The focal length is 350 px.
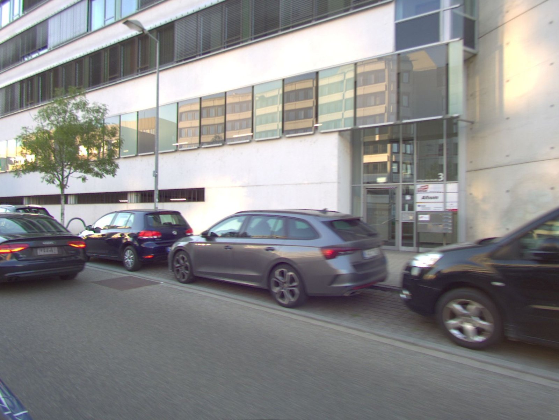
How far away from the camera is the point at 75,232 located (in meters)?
6.15

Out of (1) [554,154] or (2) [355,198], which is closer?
(1) [554,154]

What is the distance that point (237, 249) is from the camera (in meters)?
5.91

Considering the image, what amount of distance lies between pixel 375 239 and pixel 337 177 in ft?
22.9

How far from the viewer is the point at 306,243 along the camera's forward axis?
16.9 ft

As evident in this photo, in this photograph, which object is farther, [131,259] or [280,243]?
[131,259]

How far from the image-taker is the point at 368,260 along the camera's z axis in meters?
5.03

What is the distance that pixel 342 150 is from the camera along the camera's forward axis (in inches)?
485

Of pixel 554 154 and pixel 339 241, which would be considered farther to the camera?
pixel 554 154

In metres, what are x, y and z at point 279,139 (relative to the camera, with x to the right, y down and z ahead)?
(-0.01, -2.59, 13.15)

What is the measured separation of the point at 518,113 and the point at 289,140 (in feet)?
22.9

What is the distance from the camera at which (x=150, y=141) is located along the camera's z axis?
16.6m

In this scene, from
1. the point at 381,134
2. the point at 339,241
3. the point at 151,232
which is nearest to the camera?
the point at 339,241

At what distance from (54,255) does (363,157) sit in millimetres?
10281

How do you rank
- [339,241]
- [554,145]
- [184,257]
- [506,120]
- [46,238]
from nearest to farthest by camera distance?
[339,241]
[46,238]
[184,257]
[554,145]
[506,120]

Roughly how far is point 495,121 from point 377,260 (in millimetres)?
7793

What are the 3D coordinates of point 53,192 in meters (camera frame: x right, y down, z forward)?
(-13.77, -1.05, 20.88)

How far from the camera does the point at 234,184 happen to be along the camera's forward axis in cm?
1416

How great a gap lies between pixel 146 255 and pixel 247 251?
11.2ft

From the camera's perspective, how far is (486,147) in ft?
35.0

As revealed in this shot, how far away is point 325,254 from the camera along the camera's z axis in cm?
474

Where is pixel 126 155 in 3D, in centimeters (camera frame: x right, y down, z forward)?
(-772, -265, 1739)

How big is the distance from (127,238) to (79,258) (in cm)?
221
